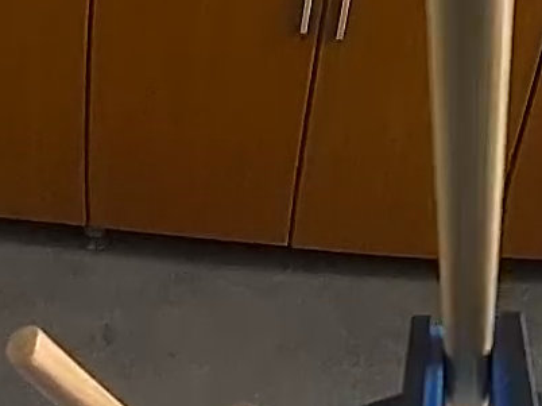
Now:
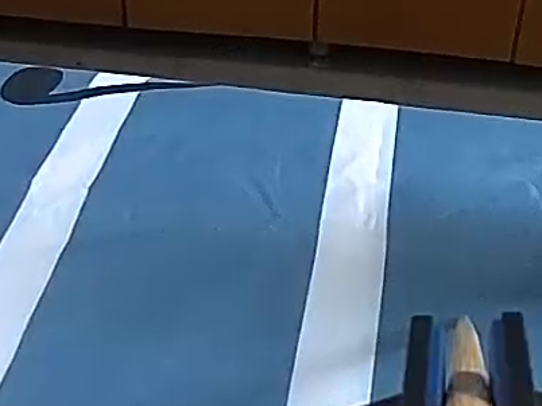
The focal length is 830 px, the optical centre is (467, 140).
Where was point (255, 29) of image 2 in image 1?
[29, 212]
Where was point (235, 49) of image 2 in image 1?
[12, 229]
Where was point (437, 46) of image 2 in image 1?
[213, 231]
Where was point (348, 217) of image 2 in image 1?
out of view
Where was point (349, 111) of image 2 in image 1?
out of view
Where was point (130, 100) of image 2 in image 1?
out of view
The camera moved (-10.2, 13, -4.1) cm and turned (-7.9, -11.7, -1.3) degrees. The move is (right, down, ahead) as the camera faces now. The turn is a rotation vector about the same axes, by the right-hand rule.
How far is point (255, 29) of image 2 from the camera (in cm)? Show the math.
Same point in image 1: (29, 212)
Lens distortion: too large to triangulate
Estimated depth ≈ 154.8 cm
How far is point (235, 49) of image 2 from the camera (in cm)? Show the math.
Same point in image 1: (12, 229)
Lens distortion: too large to triangulate
Estimated depth ≈ 161.8 cm
